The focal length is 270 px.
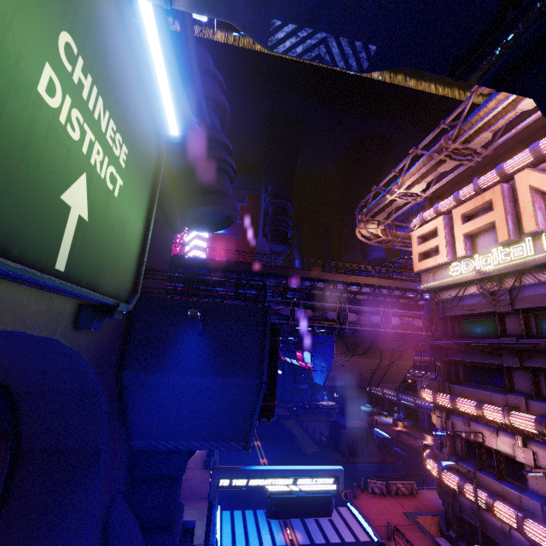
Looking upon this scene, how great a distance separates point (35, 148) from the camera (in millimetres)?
3510

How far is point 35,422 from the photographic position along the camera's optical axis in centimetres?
836

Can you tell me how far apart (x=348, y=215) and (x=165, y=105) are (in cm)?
7551

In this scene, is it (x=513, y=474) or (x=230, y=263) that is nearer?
(x=513, y=474)

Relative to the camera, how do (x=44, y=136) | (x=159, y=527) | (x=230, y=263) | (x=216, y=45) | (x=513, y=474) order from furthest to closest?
1. (x=216, y=45)
2. (x=230, y=263)
3. (x=513, y=474)
4. (x=159, y=527)
5. (x=44, y=136)

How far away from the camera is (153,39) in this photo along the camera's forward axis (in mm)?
5789

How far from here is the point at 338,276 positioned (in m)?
27.4

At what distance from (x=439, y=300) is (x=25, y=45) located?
77.5 ft

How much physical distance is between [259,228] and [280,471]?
218ft

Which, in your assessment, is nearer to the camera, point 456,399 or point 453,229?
point 456,399

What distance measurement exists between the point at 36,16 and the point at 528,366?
21261 mm

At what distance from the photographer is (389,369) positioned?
32781 mm

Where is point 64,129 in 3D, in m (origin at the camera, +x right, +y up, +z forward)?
(-3.08, 2.12, 4.04)

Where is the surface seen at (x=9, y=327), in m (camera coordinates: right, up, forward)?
(-4.09, -0.84, 4.25)

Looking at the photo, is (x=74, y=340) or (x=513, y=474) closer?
(x=74, y=340)

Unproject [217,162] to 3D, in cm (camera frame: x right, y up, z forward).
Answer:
(-237, 469, 1158)

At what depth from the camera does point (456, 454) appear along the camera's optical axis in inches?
720

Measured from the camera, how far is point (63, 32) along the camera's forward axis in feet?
12.4

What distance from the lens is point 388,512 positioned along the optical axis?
21016mm

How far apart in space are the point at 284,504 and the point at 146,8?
1519 cm

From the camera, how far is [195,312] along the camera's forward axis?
6.99m

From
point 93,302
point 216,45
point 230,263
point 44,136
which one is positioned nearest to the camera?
point 44,136

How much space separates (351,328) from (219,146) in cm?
2446
